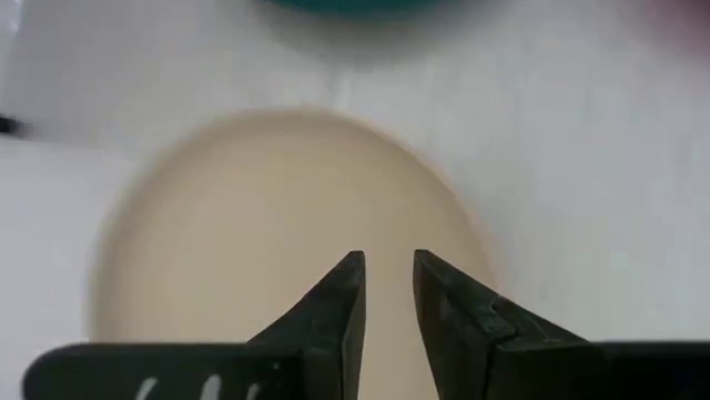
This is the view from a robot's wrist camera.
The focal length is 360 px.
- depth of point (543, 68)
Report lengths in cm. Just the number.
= 18.3
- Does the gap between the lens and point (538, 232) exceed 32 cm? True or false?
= False
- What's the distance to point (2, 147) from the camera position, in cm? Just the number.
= 22.6
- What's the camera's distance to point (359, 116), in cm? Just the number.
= 19.6
